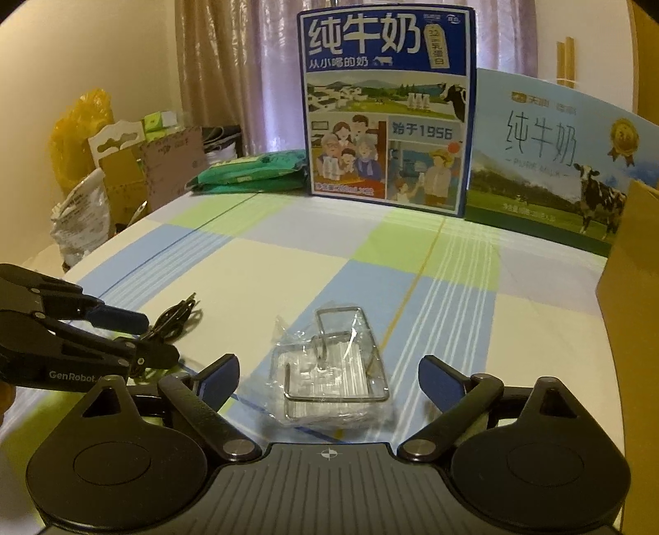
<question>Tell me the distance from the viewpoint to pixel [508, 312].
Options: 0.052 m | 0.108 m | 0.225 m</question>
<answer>0.225 m</answer>
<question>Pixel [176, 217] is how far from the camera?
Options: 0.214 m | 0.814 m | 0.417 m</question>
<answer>0.417 m</answer>
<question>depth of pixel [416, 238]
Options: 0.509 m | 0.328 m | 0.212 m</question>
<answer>0.328 m</answer>
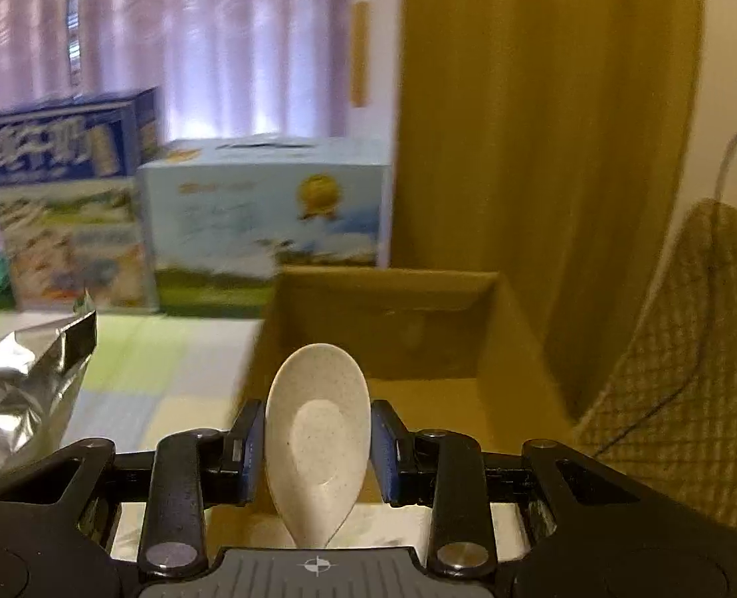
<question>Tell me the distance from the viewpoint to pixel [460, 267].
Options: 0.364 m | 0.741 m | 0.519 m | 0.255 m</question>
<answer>0.741 m</answer>
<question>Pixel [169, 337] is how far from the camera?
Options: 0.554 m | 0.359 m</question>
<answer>0.554 m</answer>
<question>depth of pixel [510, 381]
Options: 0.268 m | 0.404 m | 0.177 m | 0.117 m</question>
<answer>0.404 m</answer>
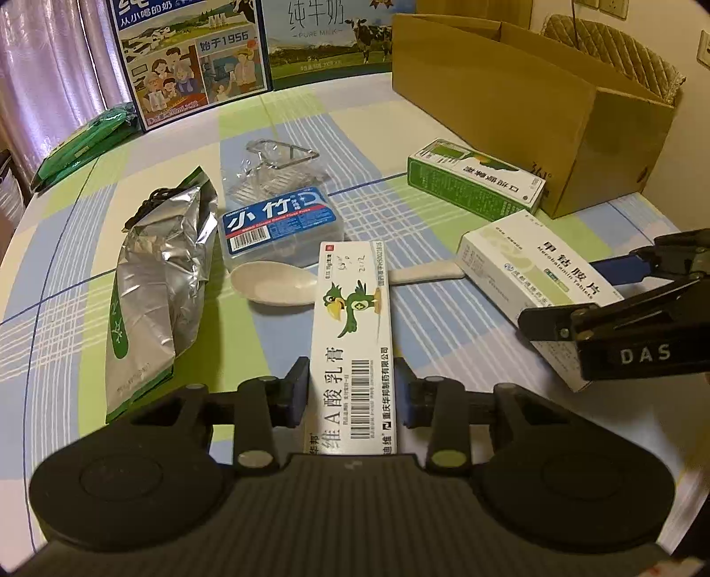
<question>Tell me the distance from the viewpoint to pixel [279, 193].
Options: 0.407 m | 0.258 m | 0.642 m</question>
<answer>0.258 m</answer>
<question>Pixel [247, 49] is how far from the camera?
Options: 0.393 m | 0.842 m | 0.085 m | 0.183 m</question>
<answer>0.393 m</answer>
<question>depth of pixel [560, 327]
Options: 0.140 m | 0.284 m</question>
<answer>0.140 m</answer>
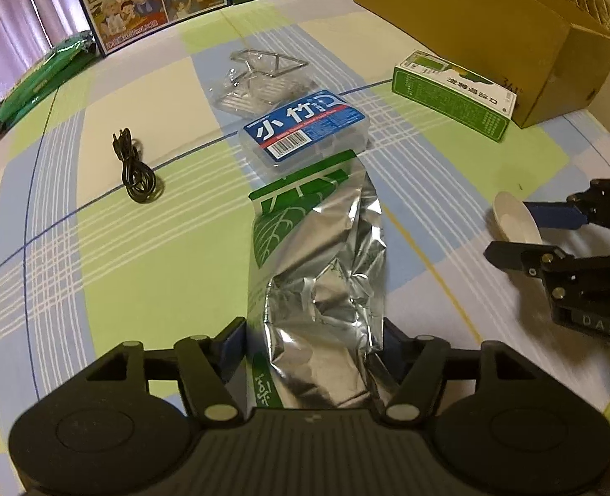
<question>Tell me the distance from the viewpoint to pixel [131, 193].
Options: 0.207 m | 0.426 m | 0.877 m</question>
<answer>0.207 m</answer>
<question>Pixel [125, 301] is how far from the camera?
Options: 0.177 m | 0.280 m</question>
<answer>0.177 m</answer>
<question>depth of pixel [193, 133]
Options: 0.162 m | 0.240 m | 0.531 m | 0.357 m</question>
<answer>0.240 m</answer>
